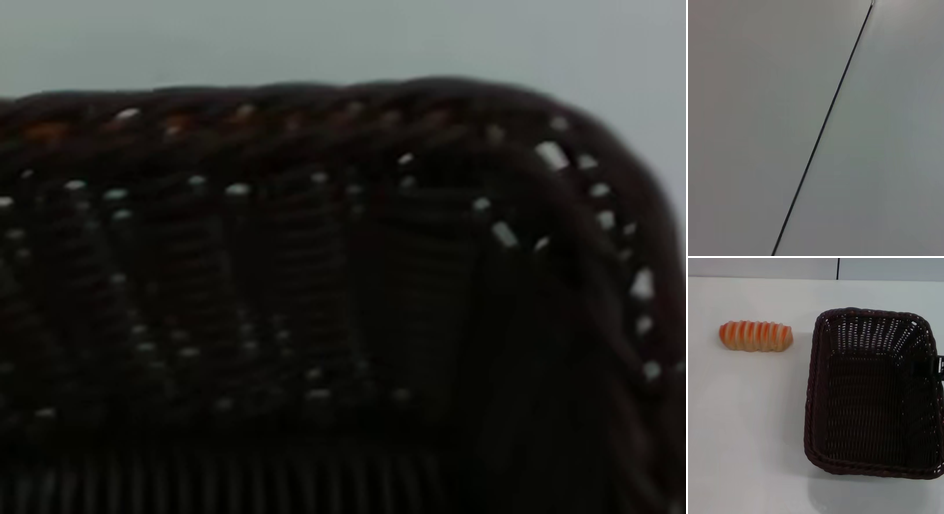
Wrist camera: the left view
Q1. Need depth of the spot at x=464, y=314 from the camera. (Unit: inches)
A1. That's 11.6 in.

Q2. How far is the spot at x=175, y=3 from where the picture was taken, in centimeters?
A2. About 41.0 cm.

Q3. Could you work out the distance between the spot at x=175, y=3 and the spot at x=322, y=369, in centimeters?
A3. My estimate is 13.8 cm.

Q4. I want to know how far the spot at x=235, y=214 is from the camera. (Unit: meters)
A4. Looks like 0.279 m.

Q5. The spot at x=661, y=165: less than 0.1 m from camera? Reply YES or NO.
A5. NO

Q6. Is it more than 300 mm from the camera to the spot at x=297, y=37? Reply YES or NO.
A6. YES

